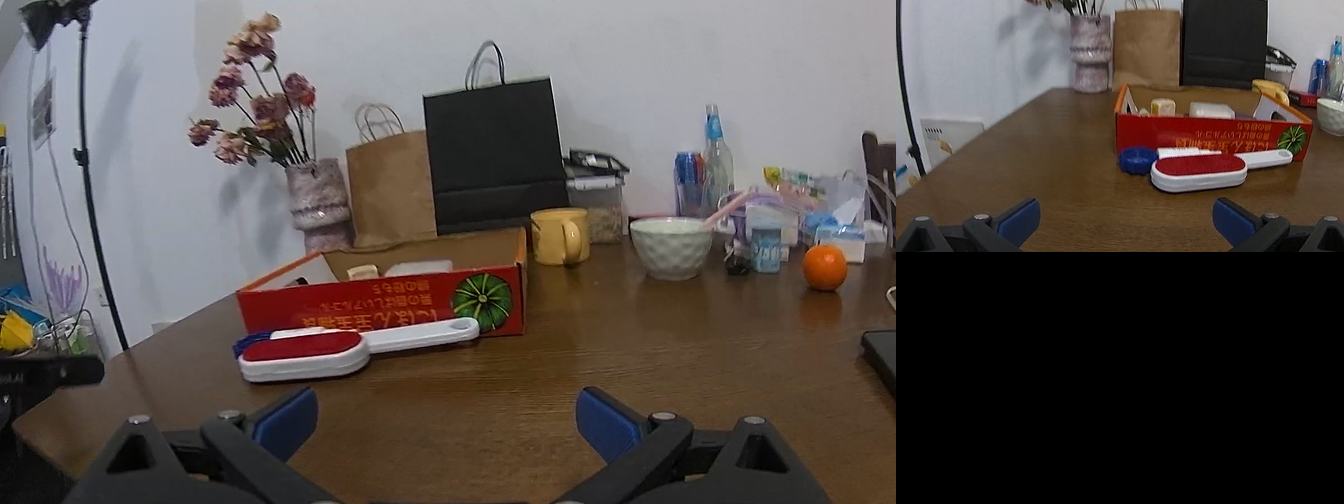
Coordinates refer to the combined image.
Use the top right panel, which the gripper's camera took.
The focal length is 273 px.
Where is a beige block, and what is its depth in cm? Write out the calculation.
Location: (1162, 106)
Opposite edges: (1151, 107), (1175, 107)
Size in pixels = 1175 - 1151 = 24 px
Physical size ≈ 5.3 cm
Depth = focal length * physical size / size in pixels = 273 * 5.3 / 24 = 60.3 cm
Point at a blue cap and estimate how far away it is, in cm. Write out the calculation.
Location: (1136, 160)
Opposite edges: (1118, 161), (1154, 161)
Size in pixels = 1154 - 1118 = 36 px
Physical size ≈ 4.9 cm
Depth = focal length * physical size / size in pixels = 273 * 4.9 / 36 = 37.2 cm
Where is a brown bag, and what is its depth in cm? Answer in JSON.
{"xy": [1147, 46], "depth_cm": 80.6}
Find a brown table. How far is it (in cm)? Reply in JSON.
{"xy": [1055, 181], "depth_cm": 35.1}
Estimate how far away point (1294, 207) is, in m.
0.289
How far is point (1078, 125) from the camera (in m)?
0.555
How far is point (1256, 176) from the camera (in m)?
0.363
